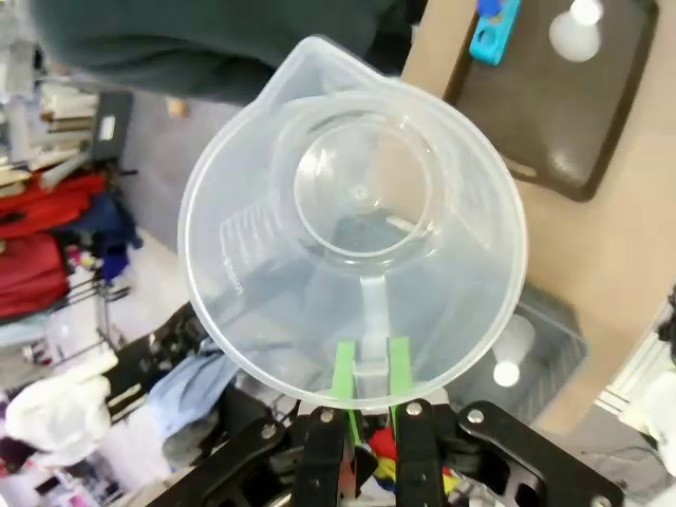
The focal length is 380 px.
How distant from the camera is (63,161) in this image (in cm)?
207.0

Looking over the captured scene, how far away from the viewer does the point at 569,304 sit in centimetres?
58.6

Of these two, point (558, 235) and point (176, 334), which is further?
point (176, 334)

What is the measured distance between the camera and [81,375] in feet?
4.973

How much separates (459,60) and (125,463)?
218.41 inches

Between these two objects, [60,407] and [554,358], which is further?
[60,407]

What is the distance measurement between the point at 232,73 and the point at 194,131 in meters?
1.708

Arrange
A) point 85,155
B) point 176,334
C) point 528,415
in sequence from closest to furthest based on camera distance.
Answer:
point 528,415
point 176,334
point 85,155

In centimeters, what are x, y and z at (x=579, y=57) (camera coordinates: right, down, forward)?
(37.1, -31.4, 45.6)

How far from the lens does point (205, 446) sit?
1.903 meters

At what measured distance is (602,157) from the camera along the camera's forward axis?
48.7 cm

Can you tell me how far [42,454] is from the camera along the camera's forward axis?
48.40 inches

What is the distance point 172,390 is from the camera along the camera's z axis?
173.9 cm

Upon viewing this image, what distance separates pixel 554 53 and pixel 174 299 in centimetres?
264.1

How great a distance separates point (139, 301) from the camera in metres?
2.813

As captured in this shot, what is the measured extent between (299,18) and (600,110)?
491mm

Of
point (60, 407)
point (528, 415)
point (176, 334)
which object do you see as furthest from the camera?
point (60, 407)

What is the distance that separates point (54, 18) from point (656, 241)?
0.910 meters

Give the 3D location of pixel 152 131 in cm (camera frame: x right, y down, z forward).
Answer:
(-123.9, -84.2, 222.2)

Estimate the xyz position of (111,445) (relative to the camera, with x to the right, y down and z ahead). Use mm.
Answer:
(-3065, 2481, 4054)

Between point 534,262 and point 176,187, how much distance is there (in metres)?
2.185

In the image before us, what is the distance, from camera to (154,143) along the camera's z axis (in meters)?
2.243
